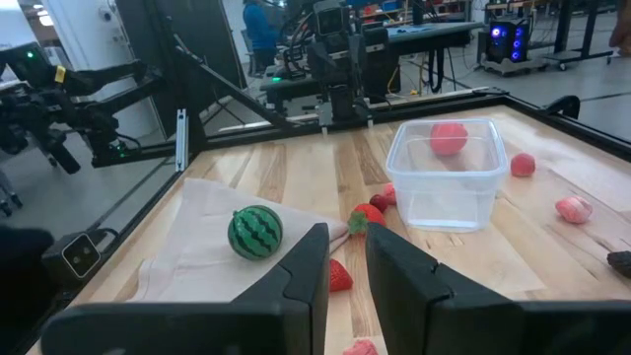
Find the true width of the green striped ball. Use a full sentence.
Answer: The breadth of the green striped ball is about 6.1 cm.
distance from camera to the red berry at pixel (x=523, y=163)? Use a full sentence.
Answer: Seen from the camera, the red berry at pixel (x=523, y=163) lies at a depth of 44.8 cm.
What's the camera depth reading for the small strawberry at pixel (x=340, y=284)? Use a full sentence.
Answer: In camera coordinates, the small strawberry at pixel (x=340, y=284) has a depth of 31.2 cm.
